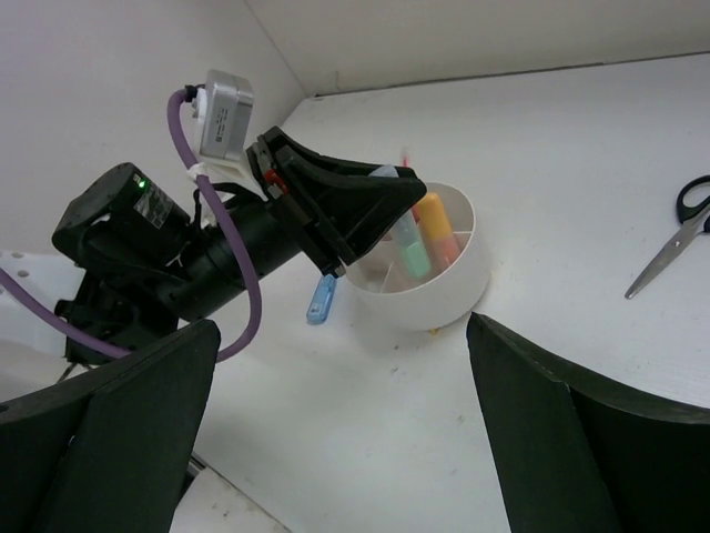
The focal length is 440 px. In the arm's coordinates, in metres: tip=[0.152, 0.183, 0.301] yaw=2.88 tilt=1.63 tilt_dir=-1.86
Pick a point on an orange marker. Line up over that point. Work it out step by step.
Orange marker: at (435, 227)
Where the gripper would land: (514, 521)
Offset right in the image: about 0.007 m (as if seen from straight overhead; perspective puts the point's pixel left of the landing spot)
Offset up in the image: about 0.210 m
Image right, in the arm's axes = (cos(yaw), sin(yaw)) = (cos(2.88), sin(2.88)) = (-0.966, 0.259)
Image up, in the arm's axes = (-sin(yaw), cos(yaw)) = (-0.259, -0.966)
Move = offset right * image right + offset up * image up = 0.007 * (-0.966, 0.259) + 0.210 * (-0.259, -0.966) = (-0.061, -0.201) m
Goal = tip + move = (0.152, 0.183) + (-0.061, -0.201) = (0.091, -0.018) m
Length of the move = sqrt((-0.061)^2 + (-0.201)^2) = 0.210 m
Lined up before moving (within 0.02 m)? 0.210 >= 0.02, so no
